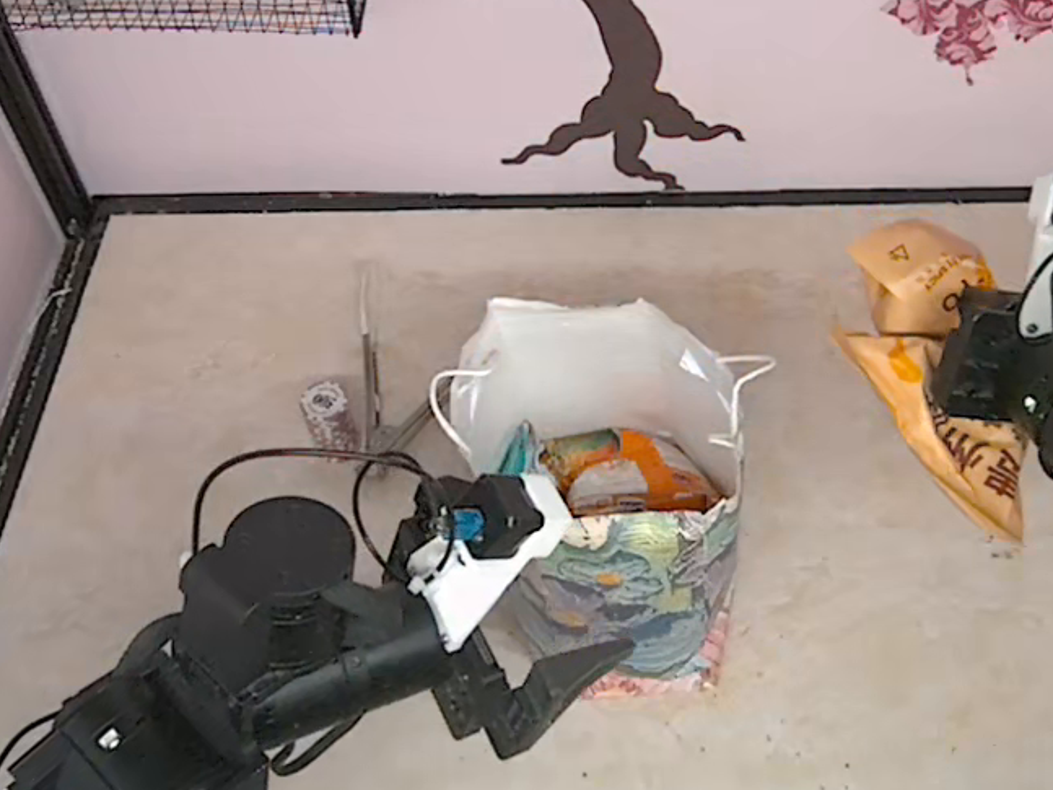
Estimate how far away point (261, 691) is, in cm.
51.1
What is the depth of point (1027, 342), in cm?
62.9
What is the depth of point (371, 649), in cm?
56.8
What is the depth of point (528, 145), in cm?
123.5
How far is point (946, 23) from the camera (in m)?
1.143
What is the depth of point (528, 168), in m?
1.249
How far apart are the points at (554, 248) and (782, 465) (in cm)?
34.1
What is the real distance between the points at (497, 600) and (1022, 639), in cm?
53.4
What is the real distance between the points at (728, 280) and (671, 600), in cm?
46.2
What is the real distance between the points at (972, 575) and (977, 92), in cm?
49.9
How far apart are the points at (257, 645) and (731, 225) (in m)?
0.813
